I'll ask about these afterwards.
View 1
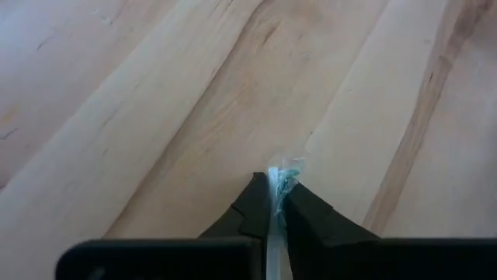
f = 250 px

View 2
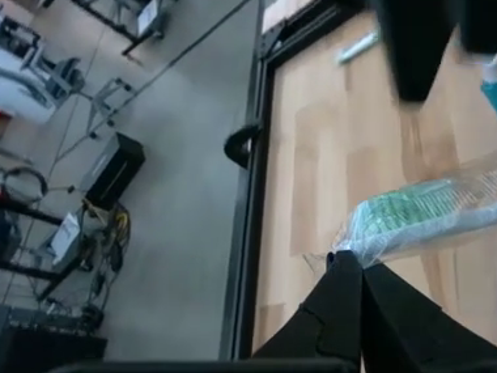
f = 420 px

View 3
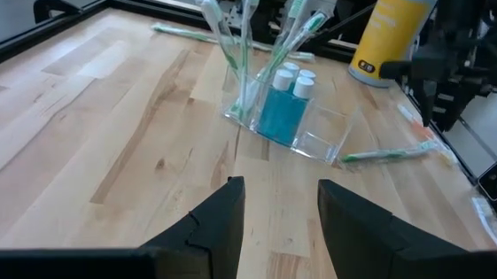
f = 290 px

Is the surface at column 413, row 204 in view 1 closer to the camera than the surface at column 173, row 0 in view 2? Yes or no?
Yes
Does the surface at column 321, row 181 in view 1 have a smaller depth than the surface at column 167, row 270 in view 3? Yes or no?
No
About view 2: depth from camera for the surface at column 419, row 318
2.6 inches
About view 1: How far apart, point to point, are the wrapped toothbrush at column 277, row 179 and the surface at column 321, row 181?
0.9 inches
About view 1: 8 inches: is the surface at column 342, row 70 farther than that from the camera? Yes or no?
No
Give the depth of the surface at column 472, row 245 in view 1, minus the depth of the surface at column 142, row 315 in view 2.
-96.0 inches
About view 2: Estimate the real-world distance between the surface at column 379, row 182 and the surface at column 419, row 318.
15.3 inches
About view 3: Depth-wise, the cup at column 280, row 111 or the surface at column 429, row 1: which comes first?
The cup at column 280, row 111
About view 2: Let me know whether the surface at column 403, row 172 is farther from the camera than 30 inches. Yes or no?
No
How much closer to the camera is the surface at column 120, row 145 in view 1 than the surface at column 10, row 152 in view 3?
6.9 inches
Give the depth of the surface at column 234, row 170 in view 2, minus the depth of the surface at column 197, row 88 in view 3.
76.3 inches
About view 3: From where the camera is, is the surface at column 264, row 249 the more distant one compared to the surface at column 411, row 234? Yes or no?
Yes
